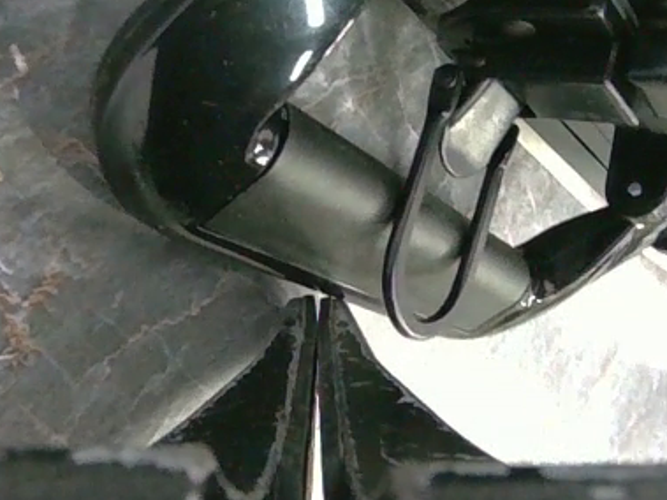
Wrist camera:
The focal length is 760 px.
Operator: From this vantage point, how far off is the spot at (331, 352)?
(1) 31 cm
(2) 11 cm
(3) 51 cm
(4) 19 cm
Robot: 2
Operator: What depth would a depth sensor at the camera report for the spot at (558, 191)?
(1) 23 cm
(2) 13 cm
(3) 8 cm
(4) 4 cm
Robot: 1
Operator: Check whether the distance from the camera to the spot at (497, 435) exceeds 30 cm.
(1) No
(2) Yes
Robot: 1
Operator: camera to the spot at (2, 120) distance pls
(1) 5 cm
(2) 10 cm
Robot: 2
Operator: How far back from the lens is the spot at (62, 92)?
(1) 11 cm
(2) 23 cm
Robot: 1
Operator: For this image, determine the depth of the spot at (240, 433).
(1) 2 cm
(2) 4 cm
(3) 8 cm
Robot: 3
Operator: Report the point-to-point distance between the spot at (548, 203) and the spot at (240, 433).
(1) 17 cm
(2) 2 cm
(3) 4 cm
(4) 8 cm
Robot: 1
Operator: distance from camera to the spot at (548, 203)?
(1) 50 cm
(2) 34 cm
(3) 74 cm
(4) 23 cm
Robot: 4
